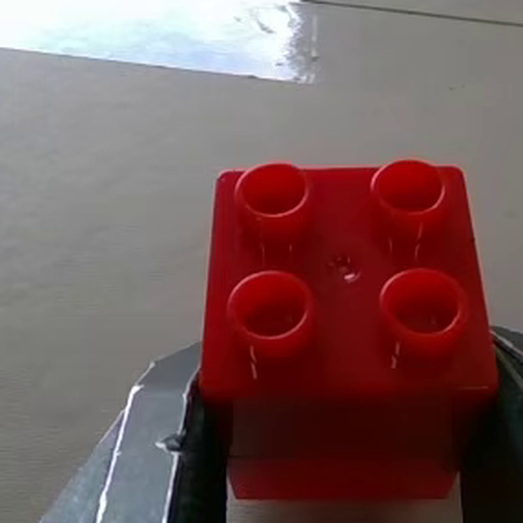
Determine the physical width of the red cube at (345,321). [cm] Roughly is fine. Answer: ~3 cm
Report the longest visible dimension of the red cube at (345,321). [cm] Roughly is fine. Answer: ~4 cm
The red cube at (345,321) — depth (cm)? Roughly is fine. Answer: ~8 cm
